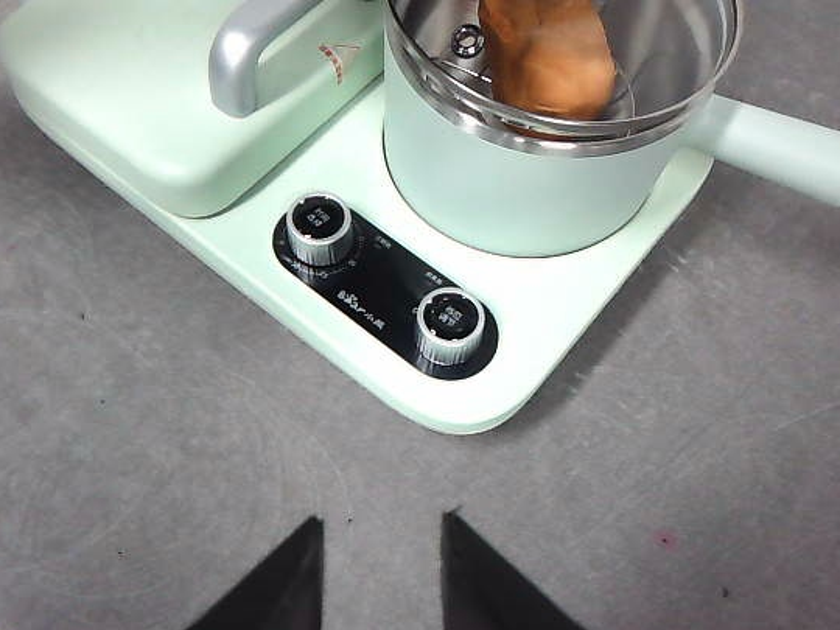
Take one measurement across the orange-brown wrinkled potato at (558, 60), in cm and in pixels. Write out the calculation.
Real size ≈ 5.7 cm
Edge pixels: (490, 60), (612, 60)
Apparent size = 612 - 490 = 122 px
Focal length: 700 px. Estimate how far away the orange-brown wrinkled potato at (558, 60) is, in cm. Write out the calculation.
Depth = focal length * real size / apparent size = 700 * 5.7 / 122 = 32.7 cm
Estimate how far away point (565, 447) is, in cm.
38.7
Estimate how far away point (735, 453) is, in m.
0.387
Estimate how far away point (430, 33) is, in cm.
35.8
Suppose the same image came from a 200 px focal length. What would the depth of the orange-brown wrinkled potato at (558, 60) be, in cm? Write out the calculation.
Depth = focal length * real size / apparent size = 200 * 5.7 / 122 = 9.3 cm
